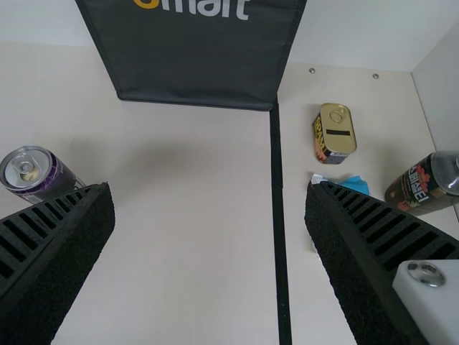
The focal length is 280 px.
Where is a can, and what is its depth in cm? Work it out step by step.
Pixel: (42, 175)
Edge pixels: (20, 197), (56, 158)
Span in pixels = √((56 − 20)² + (197 − 158)²) = 53 px
Real span ≈ 5.4 cm
Distance = focal length × real span ÷ span in pixels = 280 × 5.4 ÷ 53 = 28.5 cm
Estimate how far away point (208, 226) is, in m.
0.44
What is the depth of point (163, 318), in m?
0.38
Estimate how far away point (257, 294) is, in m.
0.40
